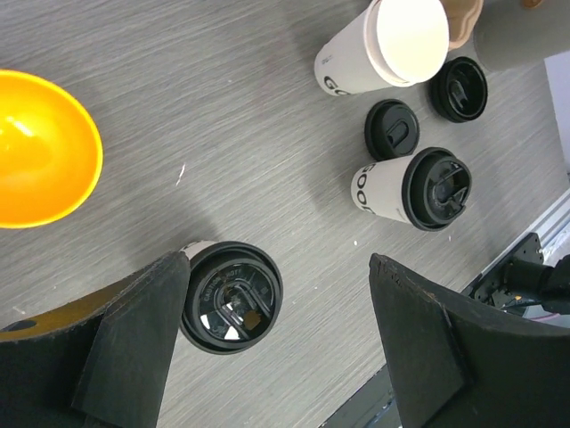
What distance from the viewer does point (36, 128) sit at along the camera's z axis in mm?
282

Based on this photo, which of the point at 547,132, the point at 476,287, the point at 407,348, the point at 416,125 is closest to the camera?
the point at 407,348

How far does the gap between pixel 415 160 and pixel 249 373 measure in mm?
304

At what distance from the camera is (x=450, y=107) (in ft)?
1.58

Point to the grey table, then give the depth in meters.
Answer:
[177, 116], 0.352 meters

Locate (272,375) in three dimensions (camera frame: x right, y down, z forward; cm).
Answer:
(-1.7, 19.5, 42.5)

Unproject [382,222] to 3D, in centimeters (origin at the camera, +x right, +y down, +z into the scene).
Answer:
(13.4, 0.9, 48.5)

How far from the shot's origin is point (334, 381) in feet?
1.54

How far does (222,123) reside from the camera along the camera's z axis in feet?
1.23

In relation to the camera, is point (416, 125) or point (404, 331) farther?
point (416, 125)

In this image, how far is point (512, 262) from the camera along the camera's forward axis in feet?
1.99

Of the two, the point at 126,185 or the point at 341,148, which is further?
the point at 341,148

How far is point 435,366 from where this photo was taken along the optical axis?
3.37 inches

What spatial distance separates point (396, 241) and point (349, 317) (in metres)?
0.13

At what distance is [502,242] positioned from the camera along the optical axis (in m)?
0.61

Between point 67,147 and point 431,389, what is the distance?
0.31m

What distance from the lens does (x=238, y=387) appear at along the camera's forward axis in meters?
0.41

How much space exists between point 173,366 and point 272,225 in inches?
7.34
